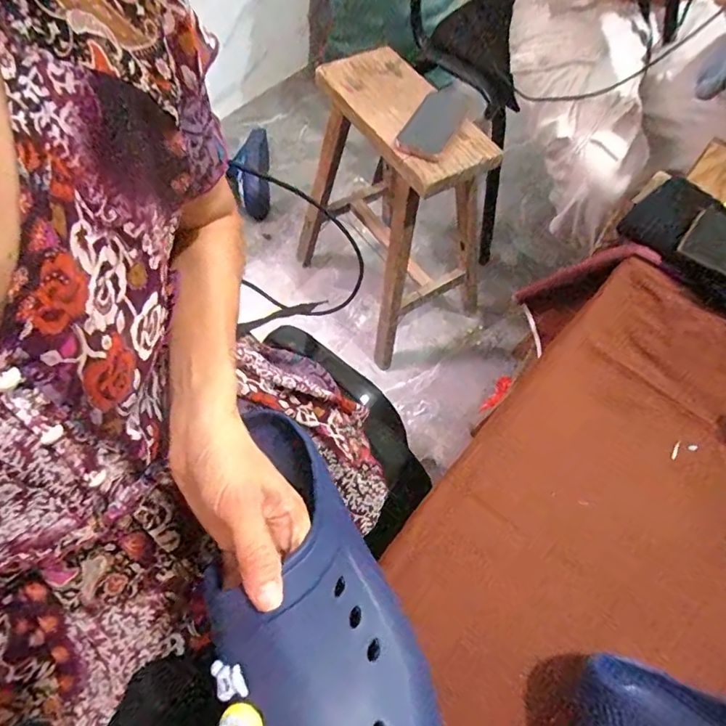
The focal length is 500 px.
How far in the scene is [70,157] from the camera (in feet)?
0.698

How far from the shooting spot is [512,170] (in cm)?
158.8

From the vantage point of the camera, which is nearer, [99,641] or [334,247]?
[99,641]

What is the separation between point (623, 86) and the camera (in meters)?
0.889

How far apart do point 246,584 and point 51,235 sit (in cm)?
19.3

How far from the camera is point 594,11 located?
97.5cm

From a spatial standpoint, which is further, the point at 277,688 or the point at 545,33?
the point at 545,33

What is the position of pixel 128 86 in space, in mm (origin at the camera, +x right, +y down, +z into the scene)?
(-106, -125, 225)

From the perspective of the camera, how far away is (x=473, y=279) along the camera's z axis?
1.264 meters

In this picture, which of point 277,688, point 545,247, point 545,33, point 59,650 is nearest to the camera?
point 277,688

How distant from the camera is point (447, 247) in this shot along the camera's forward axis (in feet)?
4.678

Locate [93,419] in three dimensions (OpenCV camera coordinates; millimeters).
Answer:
(-151, 32, 278)

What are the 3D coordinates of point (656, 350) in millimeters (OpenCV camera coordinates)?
(281, -12, 474)

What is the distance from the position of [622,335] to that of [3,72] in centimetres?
49.2

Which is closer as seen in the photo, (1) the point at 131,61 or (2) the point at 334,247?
(1) the point at 131,61

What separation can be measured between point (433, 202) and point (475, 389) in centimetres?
57.3

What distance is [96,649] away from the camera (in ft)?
1.293

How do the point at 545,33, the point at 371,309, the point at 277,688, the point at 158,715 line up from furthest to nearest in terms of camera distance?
the point at 371,309 > the point at 545,33 > the point at 158,715 > the point at 277,688

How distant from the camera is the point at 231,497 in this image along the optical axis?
0.270 meters

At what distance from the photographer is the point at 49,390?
0.255 m

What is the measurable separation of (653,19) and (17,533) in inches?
49.46

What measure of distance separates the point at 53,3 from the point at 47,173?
0.205 feet

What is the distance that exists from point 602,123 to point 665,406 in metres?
0.662
